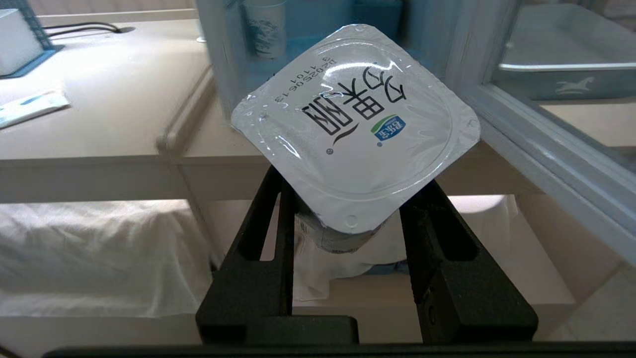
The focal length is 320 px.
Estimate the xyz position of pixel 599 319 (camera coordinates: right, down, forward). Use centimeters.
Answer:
(68.0, 33.3, 79.2)

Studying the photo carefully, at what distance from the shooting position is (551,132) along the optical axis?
1.172 feet

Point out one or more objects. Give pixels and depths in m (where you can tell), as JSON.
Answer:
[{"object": "cup", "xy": [355, 125]}, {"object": "door", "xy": [536, 149], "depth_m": 0.360}]

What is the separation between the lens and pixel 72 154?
480mm

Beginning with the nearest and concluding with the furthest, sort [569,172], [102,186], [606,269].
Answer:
[569,172] → [102,186] → [606,269]

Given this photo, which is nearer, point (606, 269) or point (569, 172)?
point (569, 172)

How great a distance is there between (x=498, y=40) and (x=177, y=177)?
1.603 feet

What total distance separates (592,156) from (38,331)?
4.121ft

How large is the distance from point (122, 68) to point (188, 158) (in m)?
0.405

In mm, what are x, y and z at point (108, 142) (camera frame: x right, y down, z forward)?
(-324, -61, 499)

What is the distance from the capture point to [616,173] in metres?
0.305

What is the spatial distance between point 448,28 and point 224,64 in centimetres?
32.3

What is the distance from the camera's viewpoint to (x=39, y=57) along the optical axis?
78.0 centimetres

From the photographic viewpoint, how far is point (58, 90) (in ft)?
2.103

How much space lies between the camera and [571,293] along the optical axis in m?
0.818

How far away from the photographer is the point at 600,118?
505mm

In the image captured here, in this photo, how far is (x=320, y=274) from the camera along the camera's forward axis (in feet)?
2.676
